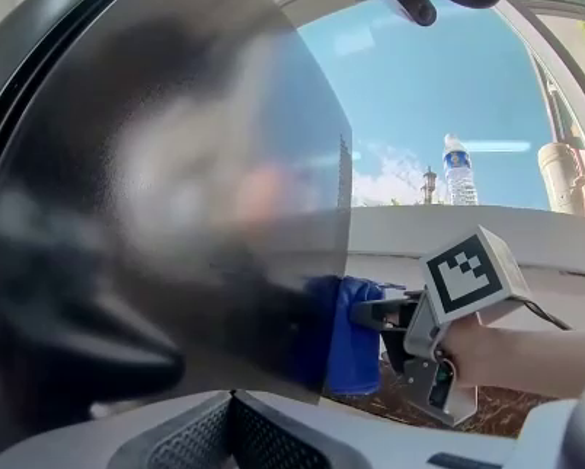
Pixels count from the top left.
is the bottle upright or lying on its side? upright
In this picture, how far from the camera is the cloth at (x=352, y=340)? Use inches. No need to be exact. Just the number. 11
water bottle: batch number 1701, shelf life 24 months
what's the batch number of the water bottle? 1701
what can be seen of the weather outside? it looks like a bright day with blue sky and some white clouds.
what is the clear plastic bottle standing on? the white ledge by the window
